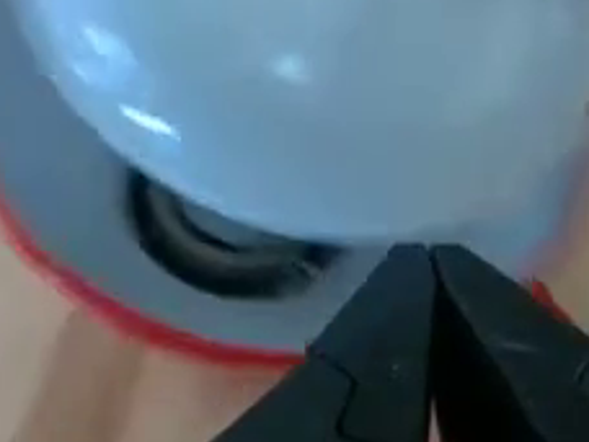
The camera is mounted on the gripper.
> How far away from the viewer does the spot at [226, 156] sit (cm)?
11.9
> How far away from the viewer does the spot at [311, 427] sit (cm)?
6.2
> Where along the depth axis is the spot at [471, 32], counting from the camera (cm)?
12.5
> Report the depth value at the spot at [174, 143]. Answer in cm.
12.0
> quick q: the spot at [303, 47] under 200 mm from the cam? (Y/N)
Y
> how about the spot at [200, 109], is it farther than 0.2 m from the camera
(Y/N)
N
